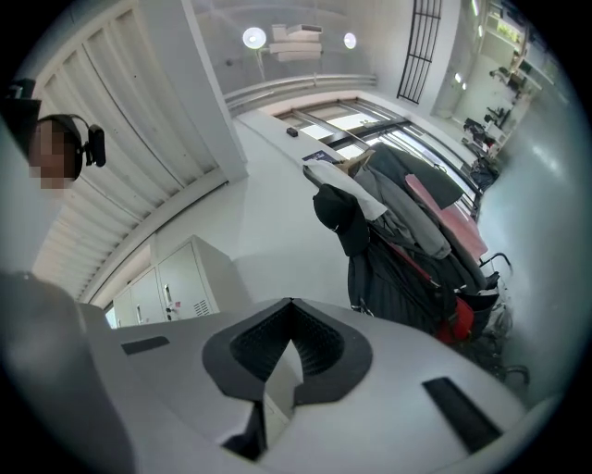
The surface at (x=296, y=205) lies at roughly 1.25 m from the camera.
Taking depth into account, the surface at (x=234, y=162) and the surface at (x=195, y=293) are 1.27 m apart.
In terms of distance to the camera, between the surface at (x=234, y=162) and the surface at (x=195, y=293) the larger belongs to the surface at (x=234, y=162).
